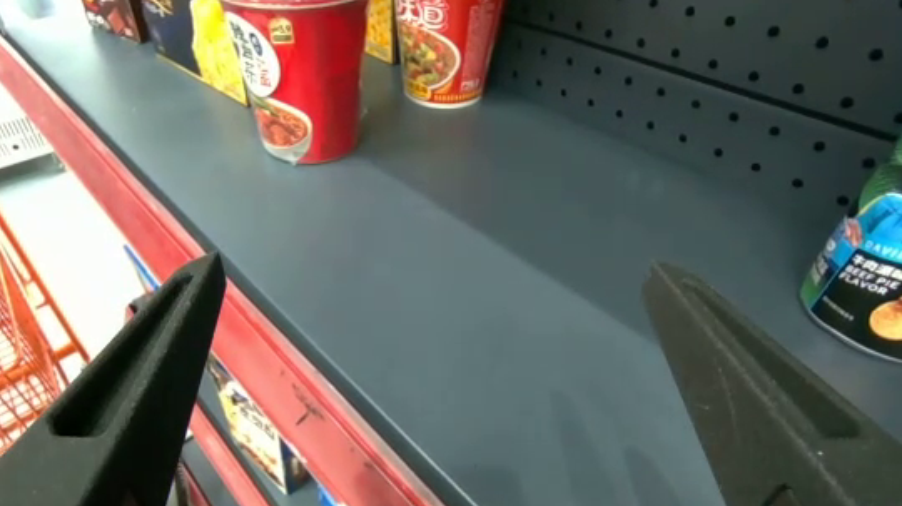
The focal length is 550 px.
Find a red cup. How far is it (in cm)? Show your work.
Location: (446, 17)
Endpoints: (401, 49), (491, 49)
Apparent span = 491 - 401 = 90 px
Actual span ~ 6.9 cm
Distance from the camera = focal length * actual span / apparent span = 550 * 6.9 / 90 = 42.2 cm
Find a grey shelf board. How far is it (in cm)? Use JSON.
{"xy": [440, 258], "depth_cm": 28.1}
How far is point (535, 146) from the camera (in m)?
0.385
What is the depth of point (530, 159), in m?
0.369
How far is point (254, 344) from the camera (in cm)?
27.0
